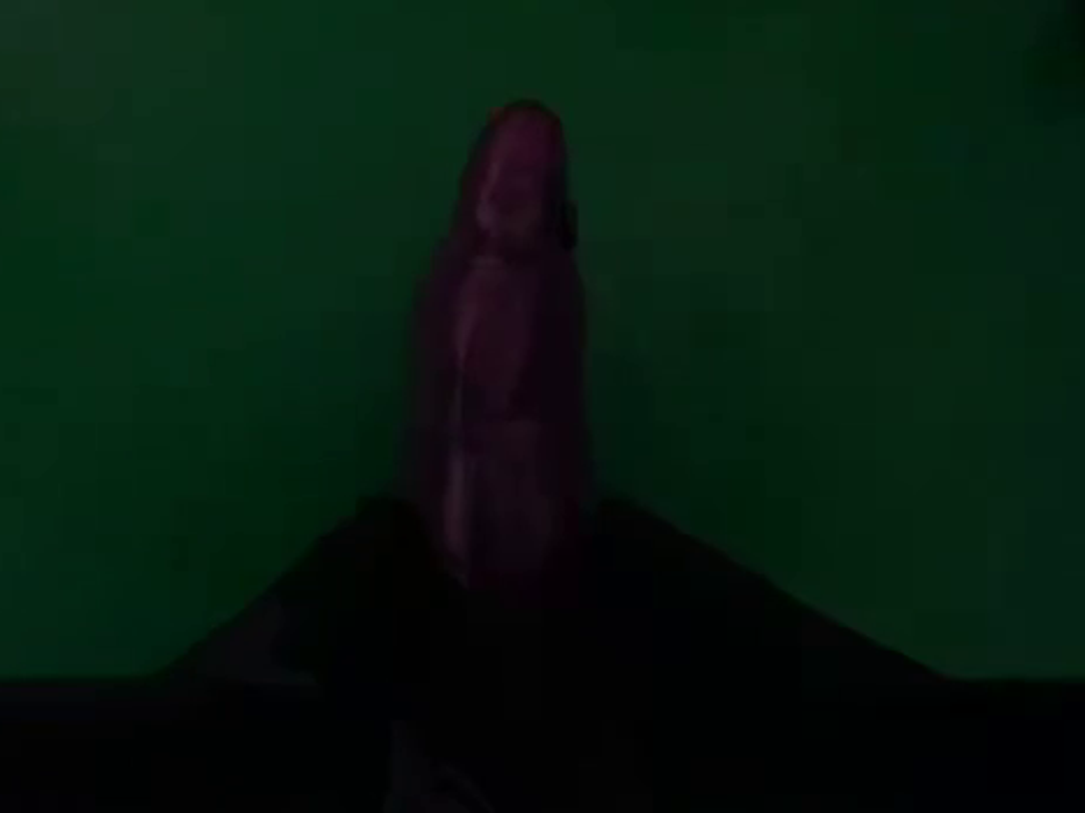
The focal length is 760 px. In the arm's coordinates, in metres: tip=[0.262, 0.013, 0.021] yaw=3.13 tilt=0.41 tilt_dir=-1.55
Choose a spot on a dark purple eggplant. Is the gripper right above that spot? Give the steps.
Dark purple eggplant: pixel (498, 375)
Where the gripper would land: (505, 532)
Offset right in the image ≈ -0.002 m
Offset up in the image ≈ 0.021 m
Image right, in the arm's axes = (cos(yaw), sin(yaw)) = (cos(3.13), sin(3.13)) = (-1.000, 0.012)
Image up, in the arm's axes = (-sin(yaw), cos(yaw)) = (-0.012, -1.000)
Move = offset right · image right + offset up · image up = -0.002 · (-1.000, 0.012) + 0.021 · (-0.012, -1.000) = (0.002, -0.021) m
Target = tip + move = (0.262, 0.013) + (0.002, -0.021) = (0.264, -0.008) m
Length of the move = √(0.002² + (-0.021)²) = 0.021 m
Lined up (within 0.02 m)? 0.021 ≥ 0.02, so no
